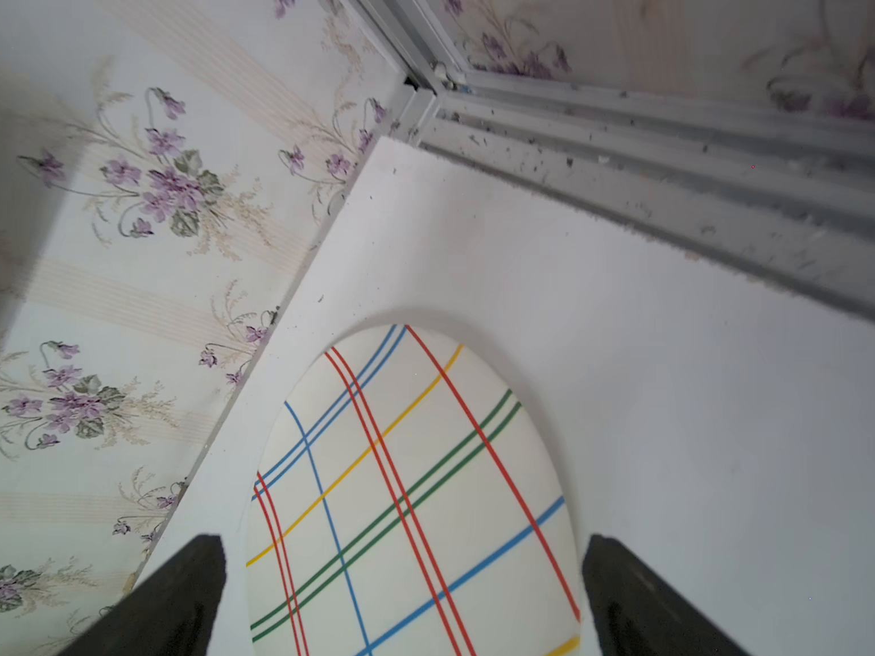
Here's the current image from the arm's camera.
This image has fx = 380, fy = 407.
How far is the striped plate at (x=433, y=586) displaced vertically from the end effector's aim, in the end effector frame?
Answer:
From the hand camera's perspective, the striped plate is offset from the gripper centerline by 11.8 centimetres down.
What side-to-side motion aligns the claw with the striped plate?
Answer:
Taken left-right from the claw, the striped plate is located 1.9 centimetres right.
Forward gap along the gripper's axis between gripper tips and the striped plate?
Answer:
The axial distance from the jaws to the striped plate is 6.8 centimetres.
